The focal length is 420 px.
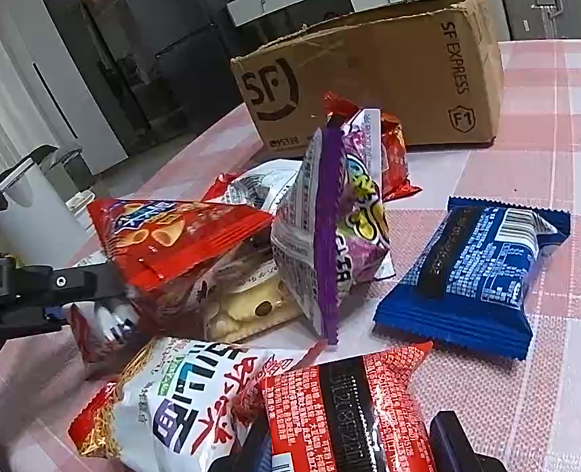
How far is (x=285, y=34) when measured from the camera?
6.916 ft

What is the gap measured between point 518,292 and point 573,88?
0.310m

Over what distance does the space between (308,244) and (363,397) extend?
0.214ft

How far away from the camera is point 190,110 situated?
8.241 feet

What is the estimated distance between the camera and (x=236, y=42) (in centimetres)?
215.8

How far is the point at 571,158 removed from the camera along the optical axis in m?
0.226

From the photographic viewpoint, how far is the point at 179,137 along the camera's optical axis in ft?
9.415

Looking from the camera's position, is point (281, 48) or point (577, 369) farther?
point (281, 48)

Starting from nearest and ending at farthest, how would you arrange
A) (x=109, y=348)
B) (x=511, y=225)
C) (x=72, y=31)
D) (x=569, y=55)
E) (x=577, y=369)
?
(x=577, y=369)
(x=511, y=225)
(x=109, y=348)
(x=569, y=55)
(x=72, y=31)

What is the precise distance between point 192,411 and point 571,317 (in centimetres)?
14.9

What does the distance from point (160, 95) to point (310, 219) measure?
2874 mm

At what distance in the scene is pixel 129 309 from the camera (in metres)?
0.212

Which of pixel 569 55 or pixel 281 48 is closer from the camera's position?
pixel 281 48

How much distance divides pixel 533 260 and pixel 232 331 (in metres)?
0.138

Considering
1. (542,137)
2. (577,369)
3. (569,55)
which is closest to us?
(577,369)

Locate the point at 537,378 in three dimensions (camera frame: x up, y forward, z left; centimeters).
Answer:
(-4.8, 12.4, -8.9)

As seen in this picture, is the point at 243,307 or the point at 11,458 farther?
the point at 11,458

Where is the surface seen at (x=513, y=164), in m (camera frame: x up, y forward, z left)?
(0.053, 0.243, -0.142)

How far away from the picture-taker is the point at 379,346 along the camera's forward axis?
0.536ft

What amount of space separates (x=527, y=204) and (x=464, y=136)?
8.7cm

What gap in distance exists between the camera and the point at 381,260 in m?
0.173

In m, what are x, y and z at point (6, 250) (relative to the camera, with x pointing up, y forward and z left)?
(0.006, 0.744, 0.612)

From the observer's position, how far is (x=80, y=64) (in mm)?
2712
